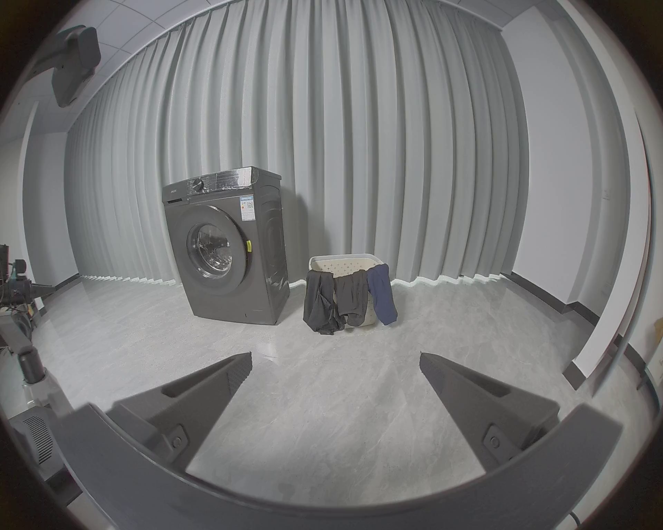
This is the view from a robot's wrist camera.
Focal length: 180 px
Need the closer of the point at (386, 159) and the point at (232, 267) to the camera. Use a full sentence.
Measured from the camera, the closer of the point at (386, 159) and the point at (232, 267) is the point at (232, 267).
Which of the cream laundry basket at (339, 263) and the point at (227, 229) is the camera farther from? Use a full sentence.
Given the cream laundry basket at (339, 263) and the point at (227, 229), the farther one from the lens is the cream laundry basket at (339, 263).
I need to know which is nearer the camera, the point at (171, 261) or the point at (280, 386). Use a full sentence.
In the comparison between the point at (171, 261) and the point at (280, 386), the closer to the camera is the point at (280, 386).
Compare the depth of the point at (299, 125) and the point at (182, 372); which is closer to the camera? Use a full sentence.
Out of the point at (299, 125) and the point at (182, 372), closest to the camera is the point at (182, 372).
